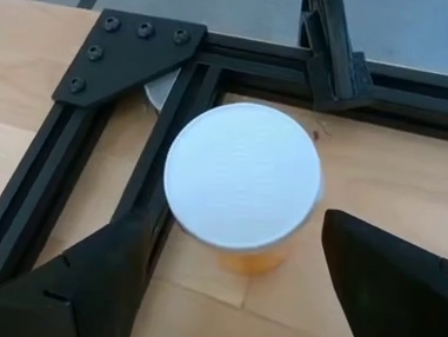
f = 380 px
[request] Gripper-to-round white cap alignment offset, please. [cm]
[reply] right 0.2, up 1.5
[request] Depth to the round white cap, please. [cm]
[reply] 11.0
